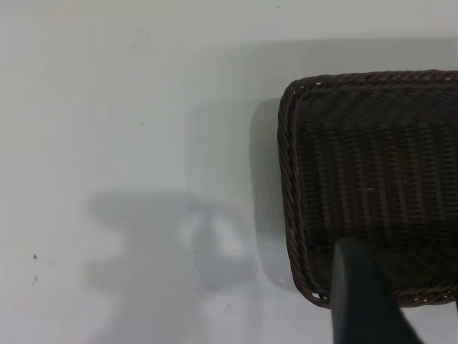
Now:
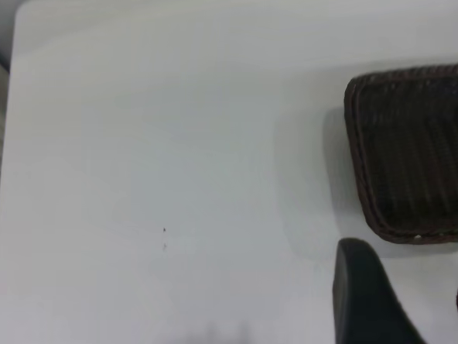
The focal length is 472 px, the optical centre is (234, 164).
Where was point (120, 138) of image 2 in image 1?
out of view
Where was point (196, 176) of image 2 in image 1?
[83, 184]
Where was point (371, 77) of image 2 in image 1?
[317, 82]
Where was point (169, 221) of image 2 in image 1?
[43, 245]
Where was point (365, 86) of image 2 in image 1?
[307, 94]
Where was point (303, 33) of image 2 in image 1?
out of view
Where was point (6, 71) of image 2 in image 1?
out of view
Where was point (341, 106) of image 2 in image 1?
[276, 100]
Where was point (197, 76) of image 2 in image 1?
[89, 40]
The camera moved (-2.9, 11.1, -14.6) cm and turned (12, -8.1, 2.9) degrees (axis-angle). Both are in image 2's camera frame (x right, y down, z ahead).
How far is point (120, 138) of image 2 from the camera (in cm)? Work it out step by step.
In image 1: out of view, so can't triangulate
Depth by eye ≈ 64.7 cm
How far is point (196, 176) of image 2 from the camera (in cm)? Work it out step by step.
In image 1: (83, 184)
Lens distortion: small
Without the rotation = (83, 184) rotated by (-12, 8.1, -2.9) degrees = (154, 289)
Shift in y = 289 - 176 = 113 px
Pixels from centre = 289 - 164 = 125 px
Depth = (focal length × move down - pixels from centre × move ahead) / shift = (472 × 11.1 - 125 × (-14.6)) / 113 = (5239.2 - (-1825)) / 113 = 7064.2 / 113 = 62.5 cm
